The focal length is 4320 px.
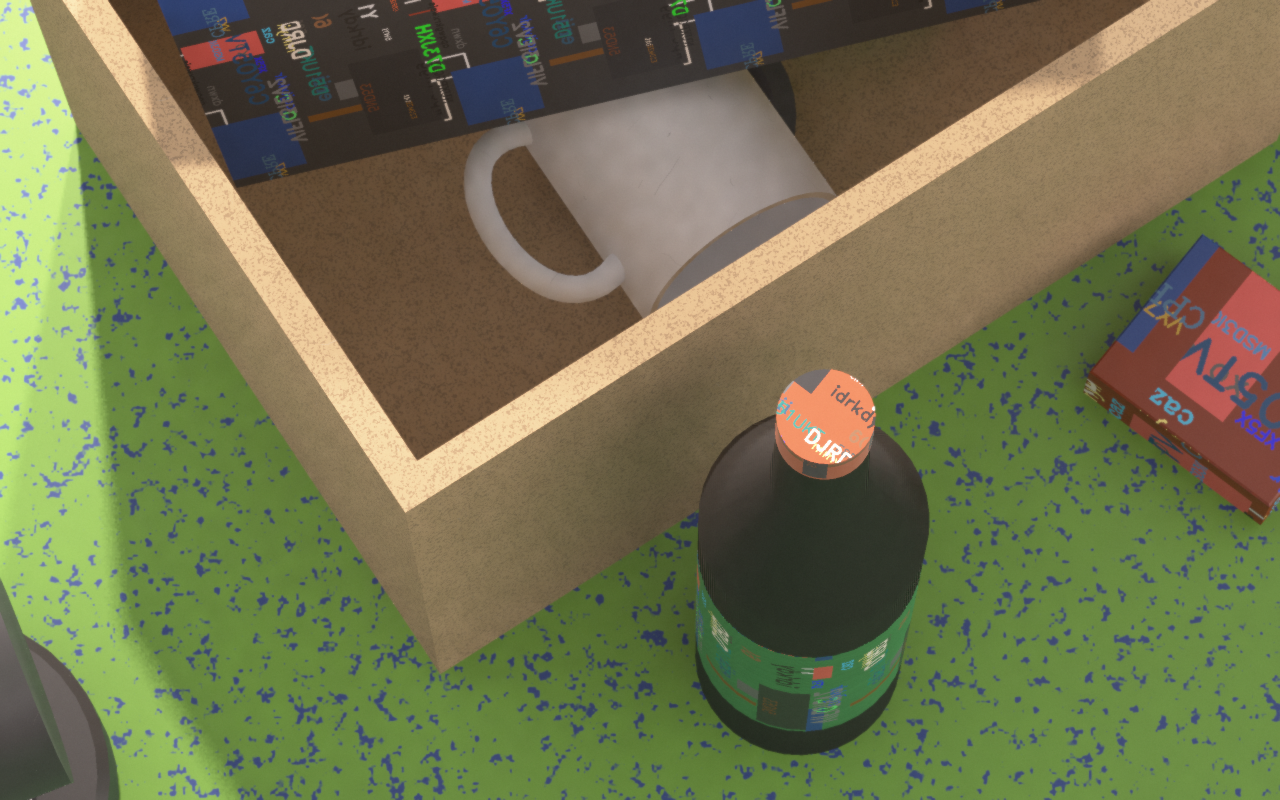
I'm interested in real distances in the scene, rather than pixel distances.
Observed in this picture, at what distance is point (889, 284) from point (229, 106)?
237 millimetres

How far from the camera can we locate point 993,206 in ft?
4.890

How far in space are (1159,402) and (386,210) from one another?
30.1cm

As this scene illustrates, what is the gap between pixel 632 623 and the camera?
160.0 centimetres

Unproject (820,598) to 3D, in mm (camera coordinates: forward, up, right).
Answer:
(1394, -64, 58)

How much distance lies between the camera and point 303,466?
63.58 inches

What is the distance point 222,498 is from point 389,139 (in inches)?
6.71

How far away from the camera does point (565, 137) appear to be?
1553 millimetres

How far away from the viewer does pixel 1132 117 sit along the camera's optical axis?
1499 millimetres

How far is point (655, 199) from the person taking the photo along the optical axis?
1.531 metres

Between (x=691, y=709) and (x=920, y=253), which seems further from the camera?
(x=691, y=709)

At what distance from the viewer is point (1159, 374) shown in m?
1.599

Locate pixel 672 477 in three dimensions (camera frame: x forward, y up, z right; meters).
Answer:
(1.549, -0.028, 0.012)

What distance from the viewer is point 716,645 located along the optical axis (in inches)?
58.78

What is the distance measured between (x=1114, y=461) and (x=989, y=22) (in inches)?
7.11

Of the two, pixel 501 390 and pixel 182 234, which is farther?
pixel 501 390

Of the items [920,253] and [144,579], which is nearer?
[920,253]
